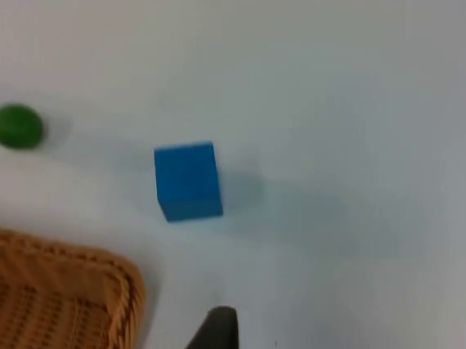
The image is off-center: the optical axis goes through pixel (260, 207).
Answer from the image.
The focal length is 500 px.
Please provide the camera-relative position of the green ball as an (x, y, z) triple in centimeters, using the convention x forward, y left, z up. 43.3, 20.8, 6.9
